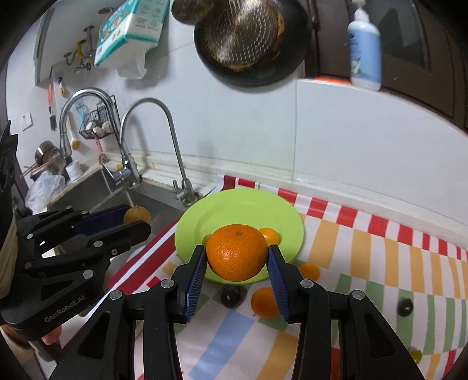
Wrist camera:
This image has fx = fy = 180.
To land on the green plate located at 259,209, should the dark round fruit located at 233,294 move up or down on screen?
up

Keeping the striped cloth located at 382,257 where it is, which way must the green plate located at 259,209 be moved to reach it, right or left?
right

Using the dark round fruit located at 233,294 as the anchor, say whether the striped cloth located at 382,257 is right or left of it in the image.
right

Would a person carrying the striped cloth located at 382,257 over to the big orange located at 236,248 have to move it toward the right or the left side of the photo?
left

